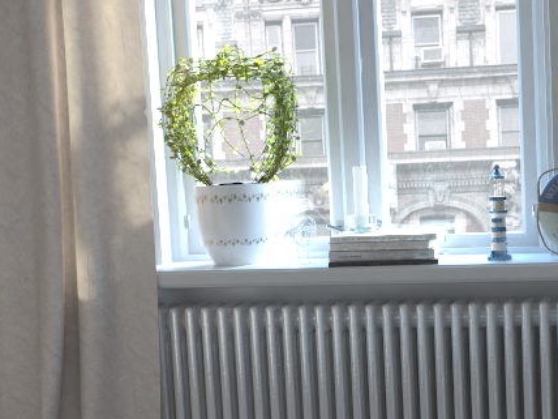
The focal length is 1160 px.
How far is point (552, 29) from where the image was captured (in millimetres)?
2808

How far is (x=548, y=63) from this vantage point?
2833 mm

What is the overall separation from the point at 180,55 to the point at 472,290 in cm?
103

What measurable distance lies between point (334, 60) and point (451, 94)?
1.07 feet

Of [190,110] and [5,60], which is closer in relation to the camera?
[5,60]

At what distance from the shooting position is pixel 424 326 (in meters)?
2.82

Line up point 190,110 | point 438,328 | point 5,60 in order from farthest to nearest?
point 190,110 > point 5,60 > point 438,328

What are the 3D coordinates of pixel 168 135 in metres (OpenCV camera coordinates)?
(-0.28, -0.19, 3.08)

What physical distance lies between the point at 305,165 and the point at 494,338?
29.2 inches

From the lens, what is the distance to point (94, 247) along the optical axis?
2946 mm

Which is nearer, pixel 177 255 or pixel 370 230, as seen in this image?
pixel 370 230

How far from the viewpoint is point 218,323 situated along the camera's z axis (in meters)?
2.99

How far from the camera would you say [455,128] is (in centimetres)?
304

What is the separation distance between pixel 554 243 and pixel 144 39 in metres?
1.22

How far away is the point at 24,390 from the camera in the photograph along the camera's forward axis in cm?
301

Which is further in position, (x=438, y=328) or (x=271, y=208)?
(x=271, y=208)

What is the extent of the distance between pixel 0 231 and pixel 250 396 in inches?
29.5

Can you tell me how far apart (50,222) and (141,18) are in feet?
2.02

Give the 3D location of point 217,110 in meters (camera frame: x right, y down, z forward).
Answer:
(-0.17, -0.27, 3.24)

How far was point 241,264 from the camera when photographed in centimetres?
304

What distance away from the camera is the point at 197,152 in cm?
324

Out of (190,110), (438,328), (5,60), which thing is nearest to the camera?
(438,328)

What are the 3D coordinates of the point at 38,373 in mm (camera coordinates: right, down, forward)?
(-606, 419, 3011)
